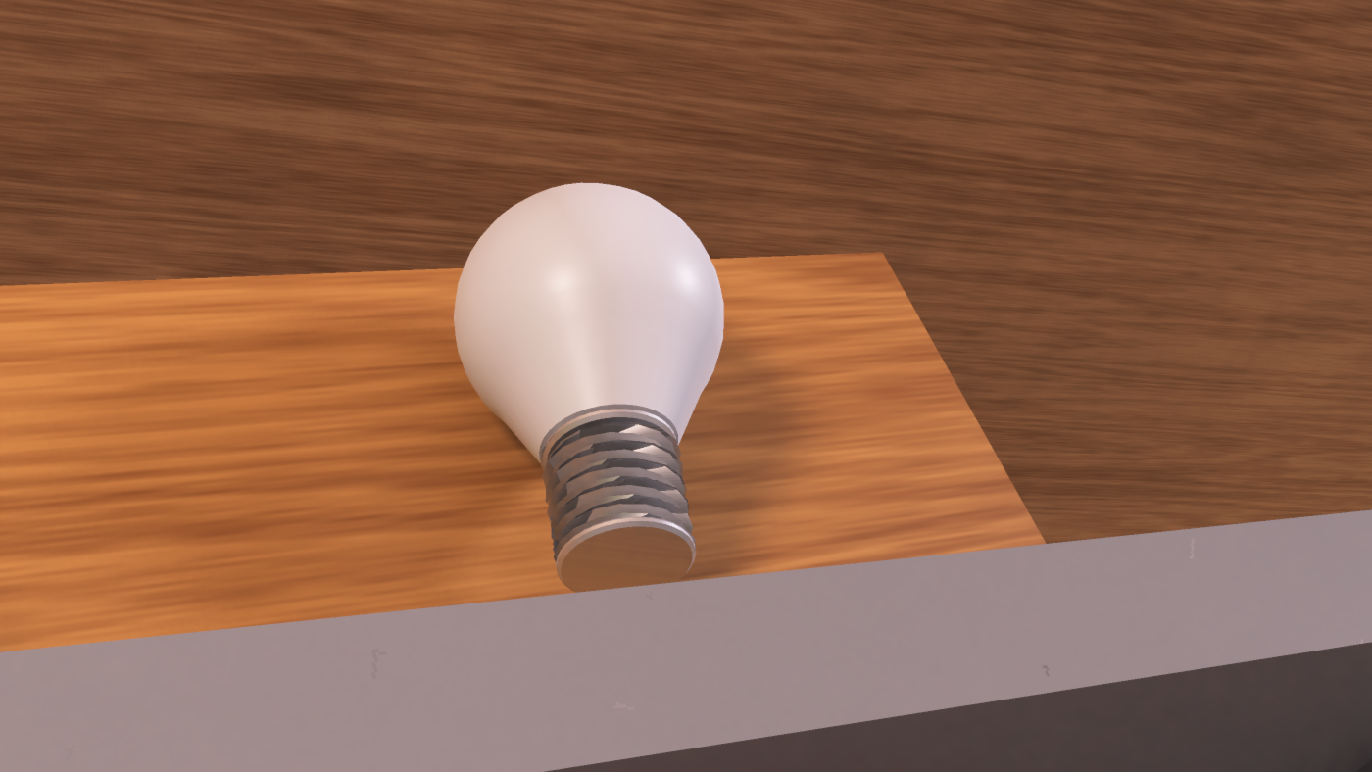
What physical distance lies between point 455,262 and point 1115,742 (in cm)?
52.2

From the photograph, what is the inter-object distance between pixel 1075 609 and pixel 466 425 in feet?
0.35

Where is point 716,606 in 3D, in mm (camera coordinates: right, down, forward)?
(2, 17, 155)

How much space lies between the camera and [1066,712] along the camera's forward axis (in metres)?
0.17

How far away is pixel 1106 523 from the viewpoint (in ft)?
3.22

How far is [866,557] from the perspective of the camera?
273 mm

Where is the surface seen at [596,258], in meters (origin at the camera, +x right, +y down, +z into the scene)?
(-0.011, -0.015, 0.238)

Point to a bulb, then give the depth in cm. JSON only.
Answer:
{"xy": [597, 368], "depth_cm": 23.6}

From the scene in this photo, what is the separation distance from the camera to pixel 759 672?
0.15 meters

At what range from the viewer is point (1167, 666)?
0.565 ft

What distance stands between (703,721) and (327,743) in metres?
0.03

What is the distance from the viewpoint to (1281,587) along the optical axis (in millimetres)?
185

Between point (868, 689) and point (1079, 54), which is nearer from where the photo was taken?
point (868, 689)

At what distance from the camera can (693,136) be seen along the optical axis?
0.67m

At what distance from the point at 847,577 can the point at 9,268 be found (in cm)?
52.2

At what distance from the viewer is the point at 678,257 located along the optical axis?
0.24 meters

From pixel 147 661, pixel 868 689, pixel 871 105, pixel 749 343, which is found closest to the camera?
pixel 147 661

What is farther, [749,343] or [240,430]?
[749,343]
